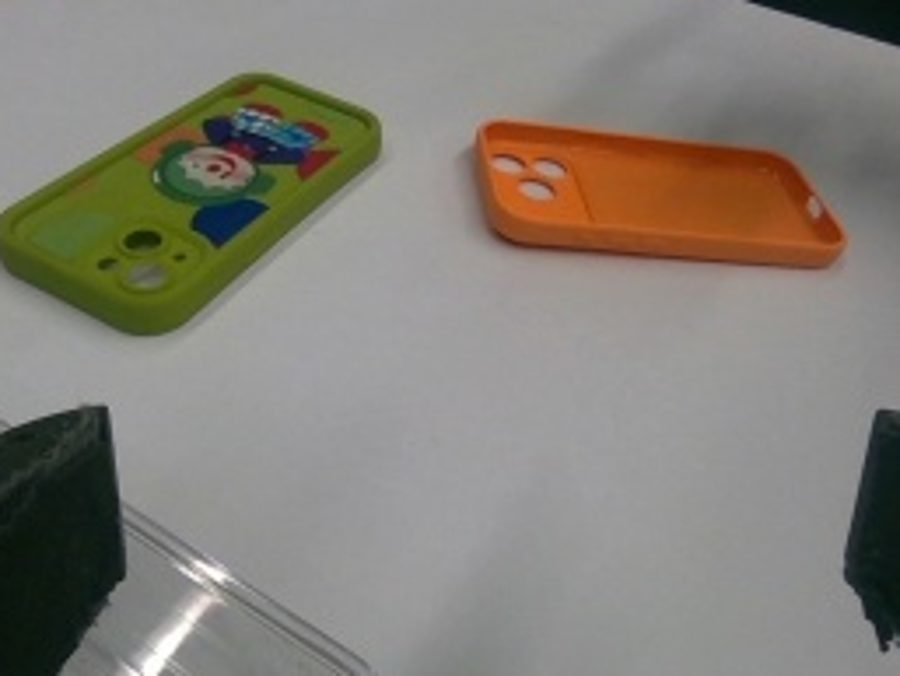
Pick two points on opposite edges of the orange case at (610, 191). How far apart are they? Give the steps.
Physical span ≈ 15.7 cm
Edge pixels: (480, 178), (832, 215)
Apparent span = sqrt((832 - 480)^2 + (215 - 178)^2) = 354 px
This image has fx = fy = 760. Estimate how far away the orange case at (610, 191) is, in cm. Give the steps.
Depth = focal length * physical span / apparent span = 760 * 15.7 / 354 = 33.7 cm
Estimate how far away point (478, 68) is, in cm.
39.8
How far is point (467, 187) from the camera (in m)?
0.323
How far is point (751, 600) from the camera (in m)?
0.208
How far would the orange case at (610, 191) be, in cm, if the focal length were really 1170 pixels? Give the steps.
Depth = focal length * physical span / apparent span = 1170 * 15.7 / 354 = 51.9 cm
